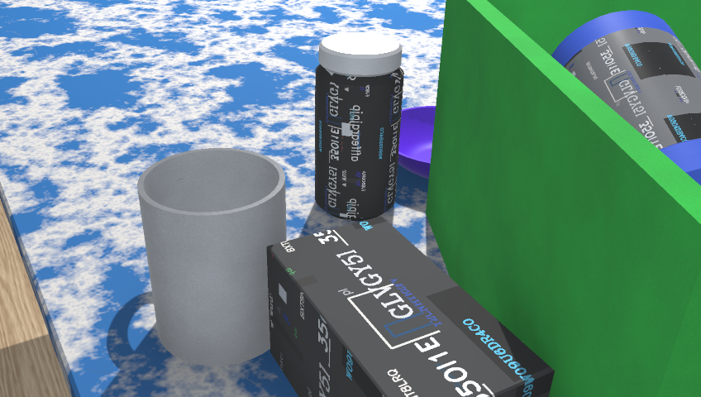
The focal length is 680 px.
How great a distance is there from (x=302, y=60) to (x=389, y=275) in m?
0.55

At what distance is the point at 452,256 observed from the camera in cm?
43.3

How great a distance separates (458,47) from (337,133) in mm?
103

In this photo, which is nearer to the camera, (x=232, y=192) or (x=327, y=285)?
(x=327, y=285)

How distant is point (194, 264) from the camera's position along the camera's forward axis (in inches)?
13.08

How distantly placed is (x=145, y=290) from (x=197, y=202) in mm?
72

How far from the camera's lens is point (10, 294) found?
169.7 cm

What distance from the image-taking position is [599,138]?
9.01 inches

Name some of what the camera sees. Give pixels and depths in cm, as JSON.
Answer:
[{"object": "mug", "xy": [212, 251], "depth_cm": 32.9}, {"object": "jar", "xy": [357, 124], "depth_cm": 45.6}]

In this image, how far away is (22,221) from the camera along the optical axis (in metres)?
0.49

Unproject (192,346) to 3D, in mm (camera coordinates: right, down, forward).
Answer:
(-84, 79, 360)

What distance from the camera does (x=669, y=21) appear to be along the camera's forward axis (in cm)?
44.5

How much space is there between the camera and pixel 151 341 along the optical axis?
0.38 meters

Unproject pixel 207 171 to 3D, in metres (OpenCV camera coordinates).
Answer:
(-0.081, -0.015, 0.386)

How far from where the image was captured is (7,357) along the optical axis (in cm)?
150.2

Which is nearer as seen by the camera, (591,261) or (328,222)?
(591,261)

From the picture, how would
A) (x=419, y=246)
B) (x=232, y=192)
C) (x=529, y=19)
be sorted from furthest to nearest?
(x=419, y=246) > (x=529, y=19) > (x=232, y=192)

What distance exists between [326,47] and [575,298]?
261 millimetres
